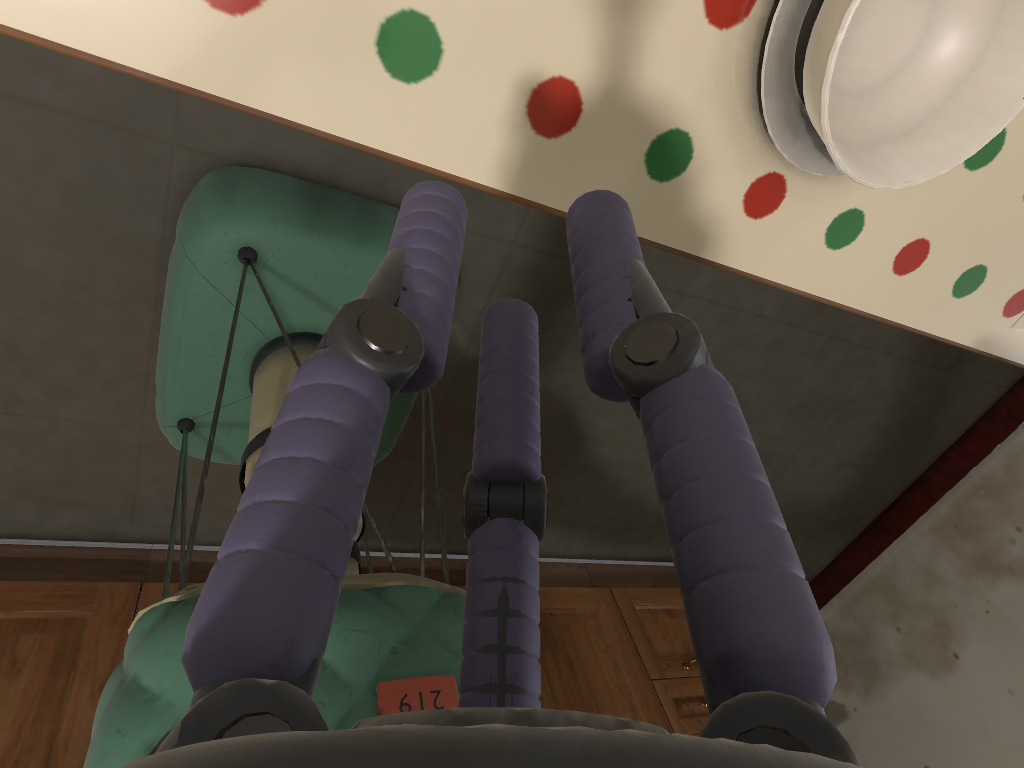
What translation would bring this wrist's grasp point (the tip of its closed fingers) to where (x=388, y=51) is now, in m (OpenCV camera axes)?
(-0.057, -0.131, 0.148)

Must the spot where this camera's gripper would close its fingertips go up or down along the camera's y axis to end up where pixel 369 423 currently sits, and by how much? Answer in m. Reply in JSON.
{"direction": "down", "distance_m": 0.026}

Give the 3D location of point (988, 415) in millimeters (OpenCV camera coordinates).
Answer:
(1638, 108, 2083)

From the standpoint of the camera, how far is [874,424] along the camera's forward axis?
6.425 ft

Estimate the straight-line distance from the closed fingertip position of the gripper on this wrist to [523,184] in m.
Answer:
0.223

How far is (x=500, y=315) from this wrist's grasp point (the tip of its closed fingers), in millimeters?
15

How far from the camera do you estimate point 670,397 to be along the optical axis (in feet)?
0.271

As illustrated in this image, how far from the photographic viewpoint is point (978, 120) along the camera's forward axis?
328 mm

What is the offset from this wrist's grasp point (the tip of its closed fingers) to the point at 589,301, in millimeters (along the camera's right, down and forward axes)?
(13, 7, -25)

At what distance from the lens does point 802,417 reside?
1831 mm

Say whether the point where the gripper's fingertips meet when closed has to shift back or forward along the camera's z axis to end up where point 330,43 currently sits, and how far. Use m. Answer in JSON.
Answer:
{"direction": "forward", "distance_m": 0.141}

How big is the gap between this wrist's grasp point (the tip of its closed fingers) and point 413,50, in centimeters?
20.6

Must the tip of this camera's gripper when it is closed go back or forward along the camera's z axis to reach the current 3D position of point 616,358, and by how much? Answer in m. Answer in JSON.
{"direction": "back", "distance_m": 0.038}

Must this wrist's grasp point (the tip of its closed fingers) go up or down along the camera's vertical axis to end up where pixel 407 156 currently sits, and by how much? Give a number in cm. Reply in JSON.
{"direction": "up", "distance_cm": 9.4}

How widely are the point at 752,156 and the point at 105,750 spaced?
566mm

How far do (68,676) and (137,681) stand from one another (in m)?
0.929

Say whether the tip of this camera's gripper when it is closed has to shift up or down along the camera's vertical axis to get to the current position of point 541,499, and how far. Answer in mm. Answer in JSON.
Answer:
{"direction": "down", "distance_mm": 43}

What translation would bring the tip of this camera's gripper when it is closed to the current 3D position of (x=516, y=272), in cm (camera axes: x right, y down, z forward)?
(0.9, -21.0, 112.5)

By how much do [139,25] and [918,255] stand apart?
499 millimetres

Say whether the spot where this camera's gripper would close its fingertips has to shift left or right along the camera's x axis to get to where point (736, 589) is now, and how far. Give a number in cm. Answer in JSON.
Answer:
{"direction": "right", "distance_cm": 2.3}
